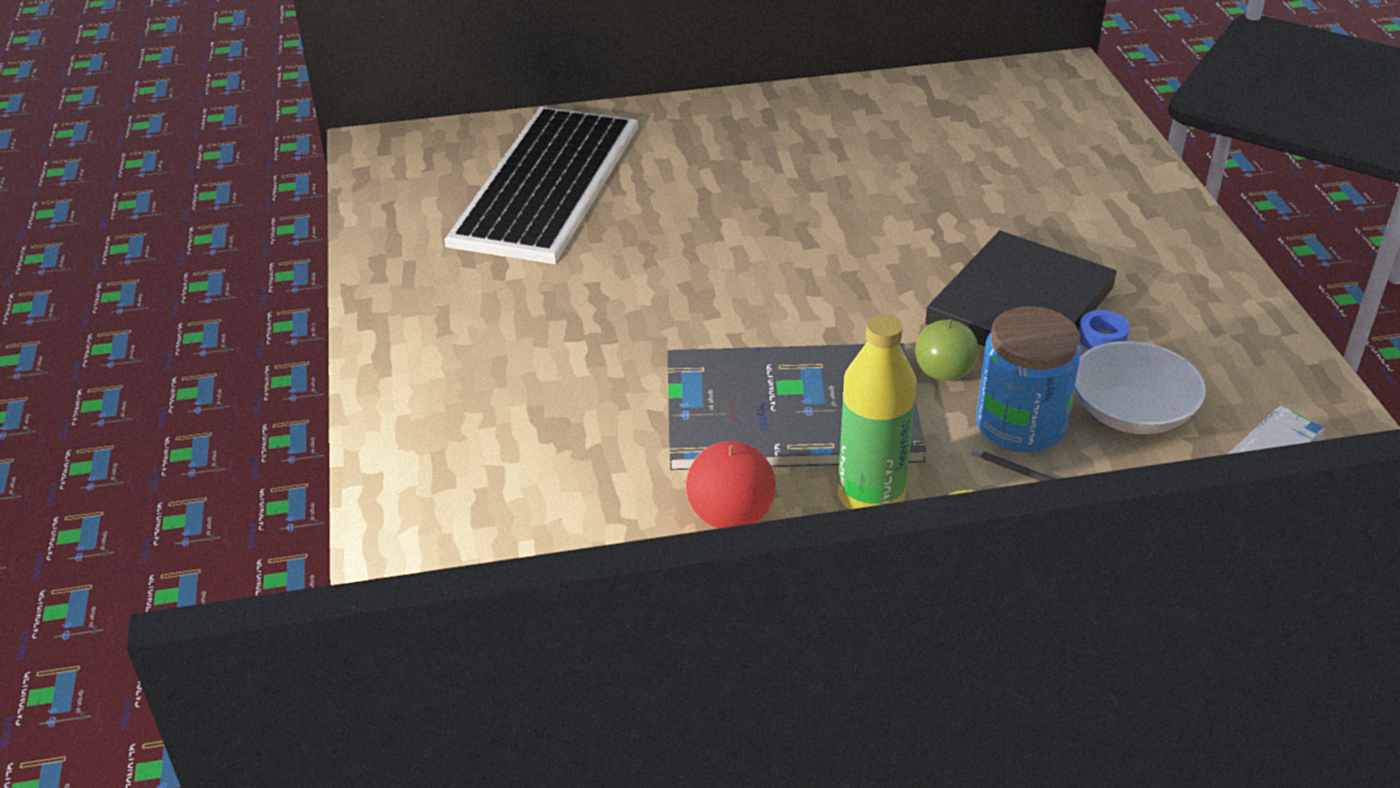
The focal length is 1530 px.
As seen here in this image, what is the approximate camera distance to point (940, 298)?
1590mm

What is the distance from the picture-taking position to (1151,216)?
68.59 inches

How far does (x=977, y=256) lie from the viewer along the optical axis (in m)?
1.646

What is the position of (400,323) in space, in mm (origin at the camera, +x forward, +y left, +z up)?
(1611, 314, 74)

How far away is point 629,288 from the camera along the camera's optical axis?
5.420 ft

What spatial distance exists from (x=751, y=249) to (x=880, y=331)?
1.486ft

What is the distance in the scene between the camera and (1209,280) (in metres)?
1.647

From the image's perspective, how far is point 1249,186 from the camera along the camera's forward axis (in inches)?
128.12

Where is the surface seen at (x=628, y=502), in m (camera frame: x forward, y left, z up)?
(1.401, 0.065, -0.099)

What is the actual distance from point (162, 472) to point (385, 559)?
1.427 metres

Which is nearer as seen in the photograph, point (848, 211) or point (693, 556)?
point (693, 556)

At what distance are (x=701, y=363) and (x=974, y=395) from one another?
0.889 feet

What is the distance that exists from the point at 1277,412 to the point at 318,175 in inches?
94.67

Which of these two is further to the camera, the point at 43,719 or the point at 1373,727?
the point at 43,719

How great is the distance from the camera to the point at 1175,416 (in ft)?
4.810

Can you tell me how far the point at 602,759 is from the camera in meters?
0.775

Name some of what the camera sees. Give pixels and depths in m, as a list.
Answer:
- book (764, 403): 1.482 m
- keyboard (543, 186): 1.779 m

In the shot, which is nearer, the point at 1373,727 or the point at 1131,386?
the point at 1373,727
